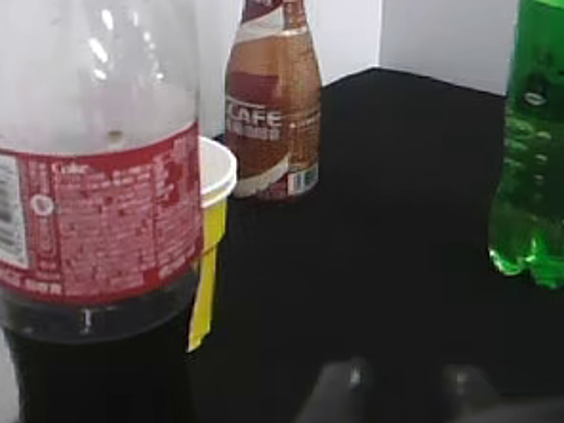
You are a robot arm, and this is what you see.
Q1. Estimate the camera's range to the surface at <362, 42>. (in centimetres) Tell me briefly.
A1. The z-distance from the camera to the surface at <362, 42> is 81.8 centimetres.

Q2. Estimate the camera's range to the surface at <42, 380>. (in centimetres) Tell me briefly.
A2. The z-distance from the camera to the surface at <42, 380> is 28.3 centimetres.

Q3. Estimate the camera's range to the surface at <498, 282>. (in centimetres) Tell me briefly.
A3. The z-distance from the camera to the surface at <498, 282> is 49.5 centimetres.

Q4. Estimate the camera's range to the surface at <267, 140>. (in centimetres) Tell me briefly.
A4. The z-distance from the camera to the surface at <267, 140> is 55.8 centimetres.

